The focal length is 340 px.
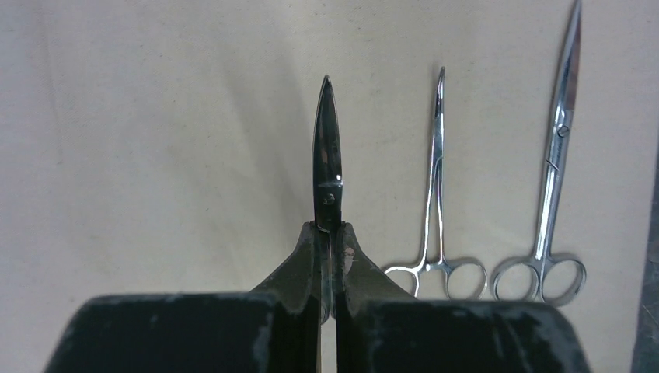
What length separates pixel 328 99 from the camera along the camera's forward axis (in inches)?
5.28

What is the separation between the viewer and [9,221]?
0.148 meters

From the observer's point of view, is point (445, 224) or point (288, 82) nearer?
point (288, 82)

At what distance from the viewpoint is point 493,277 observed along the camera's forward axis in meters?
0.184

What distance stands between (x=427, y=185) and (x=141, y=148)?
0.133 m

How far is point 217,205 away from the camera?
0.156 m

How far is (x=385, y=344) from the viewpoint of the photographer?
32mm

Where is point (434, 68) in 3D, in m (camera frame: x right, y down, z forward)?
(0.045, -0.053, 0.150)

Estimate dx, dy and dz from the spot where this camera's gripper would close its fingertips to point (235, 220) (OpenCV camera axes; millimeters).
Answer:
(-45, -3, 10)

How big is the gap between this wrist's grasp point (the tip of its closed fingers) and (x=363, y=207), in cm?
2.4

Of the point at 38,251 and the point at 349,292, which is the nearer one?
the point at 349,292

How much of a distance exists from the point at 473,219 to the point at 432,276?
0.122 feet

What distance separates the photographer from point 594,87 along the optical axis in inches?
6.30

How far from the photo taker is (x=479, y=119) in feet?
0.520

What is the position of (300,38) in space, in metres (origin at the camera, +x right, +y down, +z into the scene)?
(-0.015, -0.063, 0.141)

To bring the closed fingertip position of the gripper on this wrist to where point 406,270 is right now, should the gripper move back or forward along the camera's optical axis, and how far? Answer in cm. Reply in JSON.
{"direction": "forward", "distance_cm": 2.7}

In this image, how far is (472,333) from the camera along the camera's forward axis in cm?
3.2

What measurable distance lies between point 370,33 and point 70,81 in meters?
0.126

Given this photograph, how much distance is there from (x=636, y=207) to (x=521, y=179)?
72 millimetres

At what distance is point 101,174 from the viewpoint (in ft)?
0.483

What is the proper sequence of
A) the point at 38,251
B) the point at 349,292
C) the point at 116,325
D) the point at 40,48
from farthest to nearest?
the point at 38,251
the point at 40,48
the point at 349,292
the point at 116,325

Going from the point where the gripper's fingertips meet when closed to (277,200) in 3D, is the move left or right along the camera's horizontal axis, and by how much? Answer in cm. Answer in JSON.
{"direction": "left", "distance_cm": 2.5}

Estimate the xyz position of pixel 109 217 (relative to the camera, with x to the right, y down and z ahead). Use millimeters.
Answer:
(-103, 13, 152)

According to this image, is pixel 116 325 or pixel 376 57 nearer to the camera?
pixel 116 325

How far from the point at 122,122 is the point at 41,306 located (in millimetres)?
100

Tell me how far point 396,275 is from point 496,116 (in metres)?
0.093

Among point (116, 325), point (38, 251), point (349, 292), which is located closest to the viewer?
point (116, 325)
